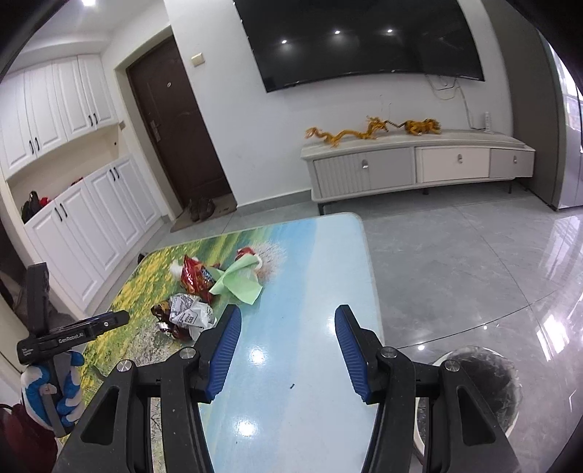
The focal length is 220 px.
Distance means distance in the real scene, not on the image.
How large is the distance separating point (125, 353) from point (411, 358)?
0.745m

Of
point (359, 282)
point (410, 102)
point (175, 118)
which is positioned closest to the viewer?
point (359, 282)

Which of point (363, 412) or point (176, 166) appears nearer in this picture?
point (363, 412)

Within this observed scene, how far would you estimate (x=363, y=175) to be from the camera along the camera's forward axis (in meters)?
1.143

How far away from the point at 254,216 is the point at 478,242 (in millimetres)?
1488

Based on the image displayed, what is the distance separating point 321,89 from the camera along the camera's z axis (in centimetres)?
109.0

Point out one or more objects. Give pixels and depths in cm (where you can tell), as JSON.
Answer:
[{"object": "bin", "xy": [481, 378]}, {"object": "brown wrapper", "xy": [163, 320], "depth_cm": 29.8}]

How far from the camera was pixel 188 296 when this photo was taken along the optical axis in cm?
30.5

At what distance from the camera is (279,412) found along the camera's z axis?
0.594 ft

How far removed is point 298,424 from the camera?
0.167 meters

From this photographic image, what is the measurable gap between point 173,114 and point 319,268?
2.367 metres

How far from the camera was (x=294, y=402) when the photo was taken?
0.614ft

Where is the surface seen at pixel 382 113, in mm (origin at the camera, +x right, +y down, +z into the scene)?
(604, -895, 1129)

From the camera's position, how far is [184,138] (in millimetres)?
1915

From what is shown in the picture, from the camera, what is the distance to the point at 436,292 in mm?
719

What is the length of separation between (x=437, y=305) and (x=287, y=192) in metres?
1.244

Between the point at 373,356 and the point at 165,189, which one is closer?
the point at 373,356

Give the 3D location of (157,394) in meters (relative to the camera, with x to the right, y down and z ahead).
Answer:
(-0.052, 0.056, 0.064)
